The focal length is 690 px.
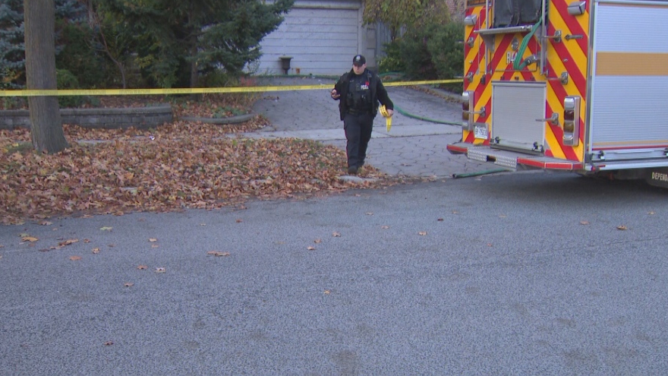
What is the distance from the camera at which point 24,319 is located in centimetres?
477

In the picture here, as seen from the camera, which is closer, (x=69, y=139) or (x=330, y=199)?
(x=330, y=199)

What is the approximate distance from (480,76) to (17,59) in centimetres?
1048

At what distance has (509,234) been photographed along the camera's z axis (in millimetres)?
6979

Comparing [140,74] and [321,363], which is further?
[140,74]

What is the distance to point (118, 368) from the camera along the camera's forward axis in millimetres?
4067

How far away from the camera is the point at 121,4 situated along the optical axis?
14.1 m

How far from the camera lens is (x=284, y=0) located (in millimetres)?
15370

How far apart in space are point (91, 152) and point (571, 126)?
22.4ft

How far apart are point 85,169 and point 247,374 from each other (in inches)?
245

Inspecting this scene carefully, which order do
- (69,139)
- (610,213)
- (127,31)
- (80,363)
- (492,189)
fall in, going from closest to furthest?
(80,363)
(610,213)
(492,189)
(69,139)
(127,31)

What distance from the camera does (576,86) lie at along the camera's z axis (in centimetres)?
780

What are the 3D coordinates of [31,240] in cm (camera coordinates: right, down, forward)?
(-290, 50, 673)

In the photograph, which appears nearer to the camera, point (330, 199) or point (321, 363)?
point (321, 363)

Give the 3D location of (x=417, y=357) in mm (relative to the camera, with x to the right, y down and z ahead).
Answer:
(504, 1024, 4212)

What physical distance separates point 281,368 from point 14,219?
475 centimetres

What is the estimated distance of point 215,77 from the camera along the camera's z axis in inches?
642

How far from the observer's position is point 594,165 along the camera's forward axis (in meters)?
7.83

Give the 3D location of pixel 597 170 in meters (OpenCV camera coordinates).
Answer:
(3.02, -0.20, 7.89)

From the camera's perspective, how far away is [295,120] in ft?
51.2

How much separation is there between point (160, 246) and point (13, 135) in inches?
298

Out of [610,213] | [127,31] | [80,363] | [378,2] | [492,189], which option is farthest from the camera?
[378,2]

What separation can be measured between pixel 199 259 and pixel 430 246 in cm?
213
